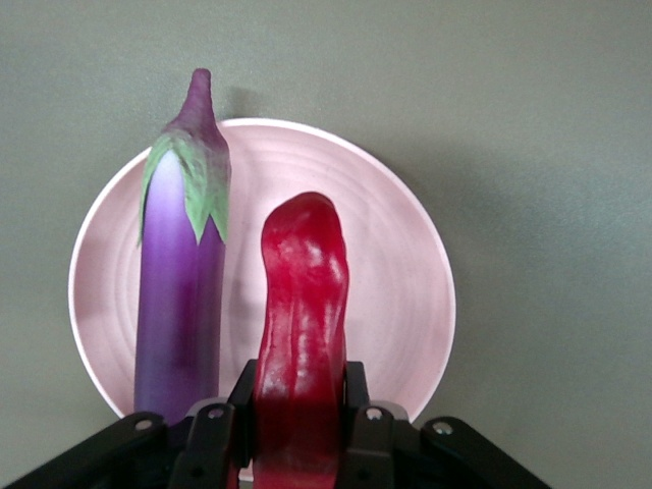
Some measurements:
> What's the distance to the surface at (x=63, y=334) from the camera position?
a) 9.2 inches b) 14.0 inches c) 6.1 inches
a) 9.2 inches
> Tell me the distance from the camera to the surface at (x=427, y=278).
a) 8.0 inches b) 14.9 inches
a) 8.0 inches
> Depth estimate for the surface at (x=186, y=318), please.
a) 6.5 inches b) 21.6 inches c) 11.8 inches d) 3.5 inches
a) 6.5 inches
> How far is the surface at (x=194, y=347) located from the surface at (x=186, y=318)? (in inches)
0.5 inches
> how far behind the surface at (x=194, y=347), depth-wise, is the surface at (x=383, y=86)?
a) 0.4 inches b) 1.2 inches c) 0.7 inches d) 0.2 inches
b) 1.2 inches
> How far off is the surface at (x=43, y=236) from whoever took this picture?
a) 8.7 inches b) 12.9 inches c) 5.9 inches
a) 8.7 inches
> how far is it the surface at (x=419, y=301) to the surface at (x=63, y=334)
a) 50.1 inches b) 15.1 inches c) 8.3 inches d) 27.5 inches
c) 8.3 inches
